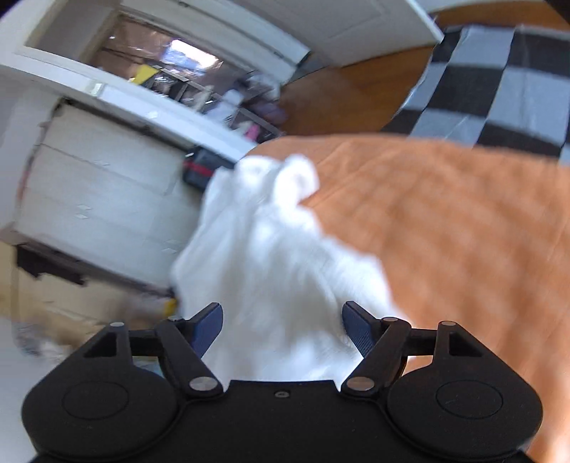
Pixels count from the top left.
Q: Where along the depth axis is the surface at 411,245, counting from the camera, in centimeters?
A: 19 centimetres.
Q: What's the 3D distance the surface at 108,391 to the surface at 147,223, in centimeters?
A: 202 centimetres.
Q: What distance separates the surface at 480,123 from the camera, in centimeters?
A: 55 centimetres.
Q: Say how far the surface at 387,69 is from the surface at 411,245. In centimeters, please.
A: 126 centimetres.
